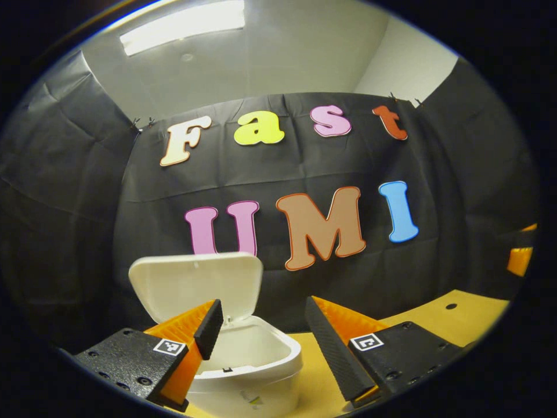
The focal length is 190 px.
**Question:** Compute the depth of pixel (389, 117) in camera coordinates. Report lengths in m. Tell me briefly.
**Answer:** Seen from the camera, pixel (389, 117) lies at a depth of 0.72 meters.

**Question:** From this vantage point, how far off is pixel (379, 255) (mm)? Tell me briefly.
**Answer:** In this image, the depth of pixel (379, 255) is roughly 620 millimeters.

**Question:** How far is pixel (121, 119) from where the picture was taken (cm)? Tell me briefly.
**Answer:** The z-distance from the camera to pixel (121, 119) is 58 centimeters.

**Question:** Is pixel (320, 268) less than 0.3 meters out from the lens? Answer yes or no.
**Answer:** no

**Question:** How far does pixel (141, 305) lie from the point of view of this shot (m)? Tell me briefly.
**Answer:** Pixel (141, 305) lies at roughly 0.55 meters from the camera.

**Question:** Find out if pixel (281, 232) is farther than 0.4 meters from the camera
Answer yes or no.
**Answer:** yes

